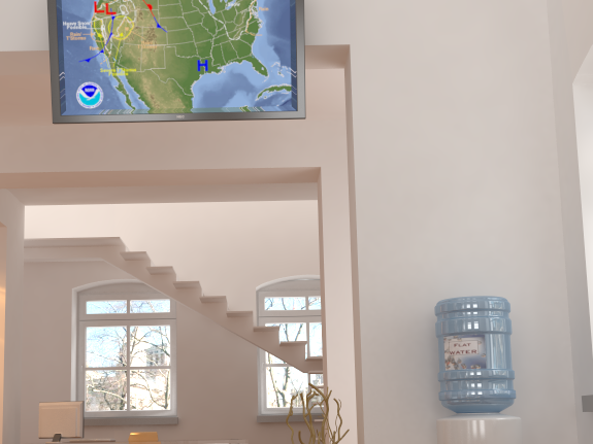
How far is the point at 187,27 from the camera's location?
5.03 meters

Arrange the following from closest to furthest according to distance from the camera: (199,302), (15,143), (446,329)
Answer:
(446,329) < (15,143) < (199,302)

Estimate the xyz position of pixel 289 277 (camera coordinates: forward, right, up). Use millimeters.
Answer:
(11501, -92, -703)

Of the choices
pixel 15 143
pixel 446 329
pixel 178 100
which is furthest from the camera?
pixel 15 143

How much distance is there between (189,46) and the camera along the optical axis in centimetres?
503

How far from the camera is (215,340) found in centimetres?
1120

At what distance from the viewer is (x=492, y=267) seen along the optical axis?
499 centimetres

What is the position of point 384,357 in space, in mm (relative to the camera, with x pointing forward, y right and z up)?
(4858, 466, -726)

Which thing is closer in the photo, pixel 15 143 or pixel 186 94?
pixel 186 94

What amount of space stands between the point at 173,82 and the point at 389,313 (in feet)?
5.63

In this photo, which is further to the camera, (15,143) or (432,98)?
(15,143)

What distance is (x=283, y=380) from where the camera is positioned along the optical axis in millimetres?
13196

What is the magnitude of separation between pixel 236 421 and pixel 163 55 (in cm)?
684

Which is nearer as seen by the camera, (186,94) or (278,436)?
(186,94)

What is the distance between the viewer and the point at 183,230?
11.5 m

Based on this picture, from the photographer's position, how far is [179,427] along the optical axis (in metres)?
10.9

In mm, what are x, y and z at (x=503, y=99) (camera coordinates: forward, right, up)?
(5207, 1150, 677)

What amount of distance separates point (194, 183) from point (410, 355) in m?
3.66

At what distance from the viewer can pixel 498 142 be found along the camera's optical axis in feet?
16.9

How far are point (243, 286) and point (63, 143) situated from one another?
13.9 ft

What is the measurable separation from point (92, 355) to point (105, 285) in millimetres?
1971

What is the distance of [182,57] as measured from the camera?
5.03m

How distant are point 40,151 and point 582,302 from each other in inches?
184
